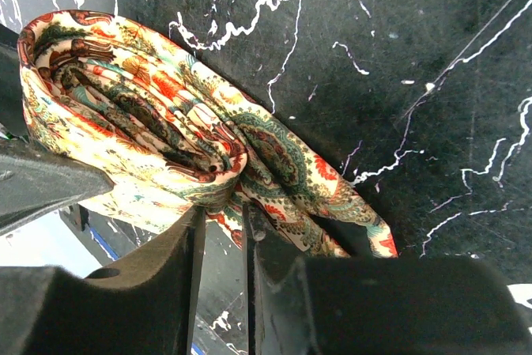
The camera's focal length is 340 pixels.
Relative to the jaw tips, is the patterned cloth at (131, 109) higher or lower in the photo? Higher
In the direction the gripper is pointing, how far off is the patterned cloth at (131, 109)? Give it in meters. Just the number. 0.024
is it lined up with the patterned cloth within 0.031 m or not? No
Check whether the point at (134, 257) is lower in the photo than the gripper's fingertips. Yes
